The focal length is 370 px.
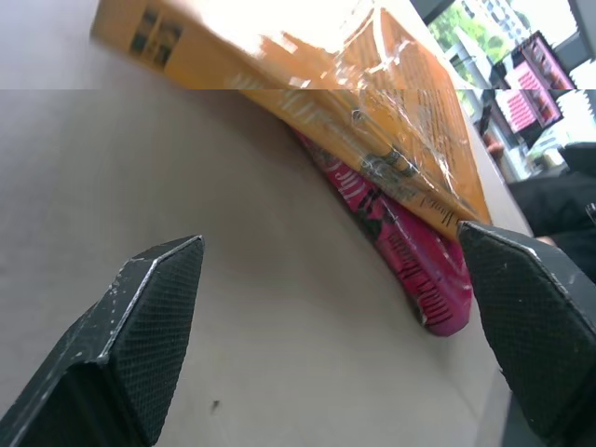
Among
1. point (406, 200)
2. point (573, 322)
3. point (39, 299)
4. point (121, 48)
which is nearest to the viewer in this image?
point (573, 322)

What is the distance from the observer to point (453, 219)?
21.1cm

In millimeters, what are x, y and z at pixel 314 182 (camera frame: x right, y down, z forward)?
(9, -24, 208)

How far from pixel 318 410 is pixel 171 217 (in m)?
0.088

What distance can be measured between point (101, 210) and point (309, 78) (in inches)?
3.38

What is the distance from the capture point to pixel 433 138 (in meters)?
0.221

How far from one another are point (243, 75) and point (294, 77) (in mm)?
19

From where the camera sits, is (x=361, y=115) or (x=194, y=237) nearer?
(x=194, y=237)

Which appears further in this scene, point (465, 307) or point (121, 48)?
point (465, 307)

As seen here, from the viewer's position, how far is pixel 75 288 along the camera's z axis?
9.8cm

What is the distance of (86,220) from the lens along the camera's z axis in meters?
0.108

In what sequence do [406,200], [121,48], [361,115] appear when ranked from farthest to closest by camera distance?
[406,200] → [361,115] → [121,48]

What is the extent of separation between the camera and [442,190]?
197 millimetres

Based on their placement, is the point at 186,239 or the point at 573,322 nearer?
the point at 573,322

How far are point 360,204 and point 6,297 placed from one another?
0.534 ft

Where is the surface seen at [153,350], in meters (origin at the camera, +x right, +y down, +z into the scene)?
(-0.027, 0.023, 0.068)

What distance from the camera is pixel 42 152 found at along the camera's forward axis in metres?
0.108

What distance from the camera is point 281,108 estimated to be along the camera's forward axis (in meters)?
0.137

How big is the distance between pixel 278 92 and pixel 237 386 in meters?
0.101

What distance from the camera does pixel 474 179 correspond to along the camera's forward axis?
0.250m

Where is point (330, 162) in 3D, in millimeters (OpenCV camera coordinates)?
(17, -34, 199)

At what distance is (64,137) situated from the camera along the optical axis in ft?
0.378

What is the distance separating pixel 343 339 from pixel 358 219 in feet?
0.265
